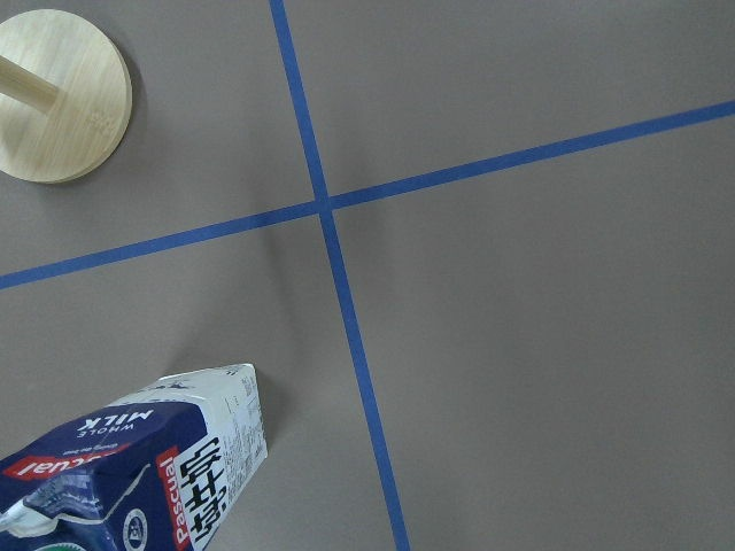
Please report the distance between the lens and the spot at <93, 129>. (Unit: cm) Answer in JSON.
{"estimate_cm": 39.4}
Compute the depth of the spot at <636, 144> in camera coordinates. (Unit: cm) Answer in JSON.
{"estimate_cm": 38.5}
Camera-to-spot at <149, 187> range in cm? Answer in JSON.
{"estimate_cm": 40.4}
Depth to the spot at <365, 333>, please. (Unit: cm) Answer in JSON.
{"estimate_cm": 39.7}
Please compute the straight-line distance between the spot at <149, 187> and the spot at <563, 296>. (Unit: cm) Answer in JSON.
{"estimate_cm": 31.8}
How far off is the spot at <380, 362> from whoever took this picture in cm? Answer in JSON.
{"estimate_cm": 39.7}
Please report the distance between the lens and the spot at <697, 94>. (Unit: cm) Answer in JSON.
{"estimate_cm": 38.2}
